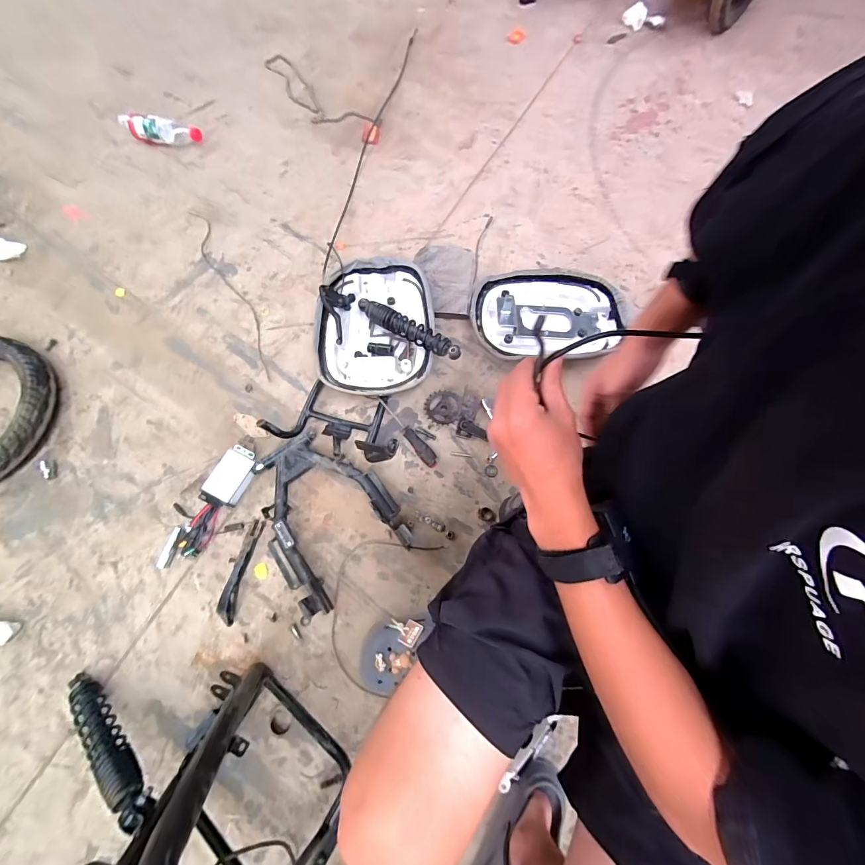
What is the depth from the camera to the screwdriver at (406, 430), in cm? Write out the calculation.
Opposite edges: (383, 397), (434, 468)
Real size across the view ≈ 19.3 cm
Size in pixels = √((434 − 383)² + (468 − 397)²) = 87 px
Focal length ≈ 370 px
Distance = focal length × real size / size in pixels = 370 × 19.3 / 87 = 82.1 cm
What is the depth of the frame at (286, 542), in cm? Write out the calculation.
Opposite edges: (262, 458), (333, 608)
Real size across the view ≈ 33.4 cm
Size in pixels = √((333 − 262)² + (608 − 458)²) = 166 px
Distance = focal length × real size / size in pixels = 370 × 33.4 / 166 = 74.4 cm
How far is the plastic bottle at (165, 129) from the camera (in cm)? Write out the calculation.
Opposite edges: (118, 122), (203, 139)
Real size across the view ≈ 25.0 cm
Size in pixels = √((203 − 118)² + (139 − 122)²) = 87 px
Distance = focal length × real size / size in pixels = 370 × 25.0 / 87 = 106.3 cm
